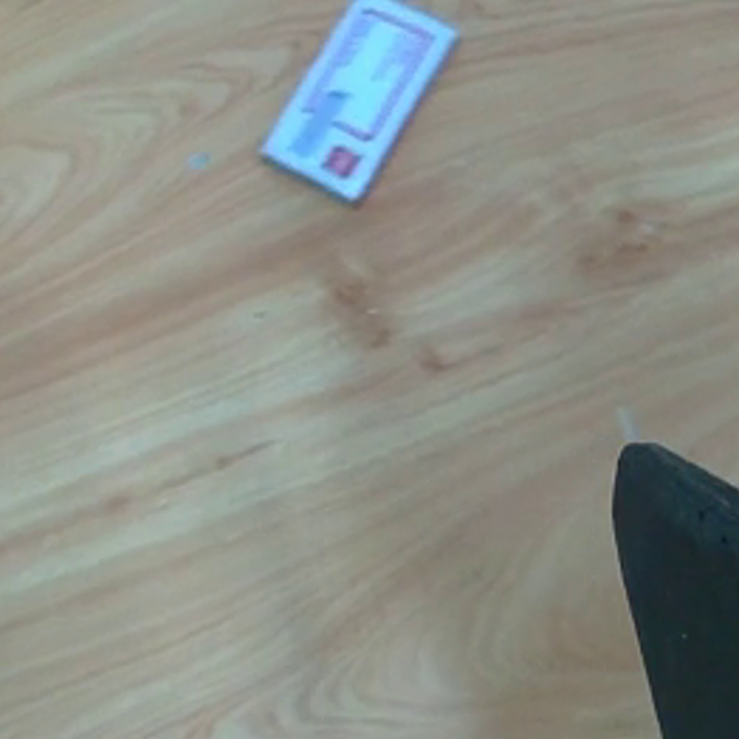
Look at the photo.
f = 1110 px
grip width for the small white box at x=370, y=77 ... 3.8 centimetres
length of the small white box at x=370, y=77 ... 7.0 centimetres
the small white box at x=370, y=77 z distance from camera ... 37.4 centimetres
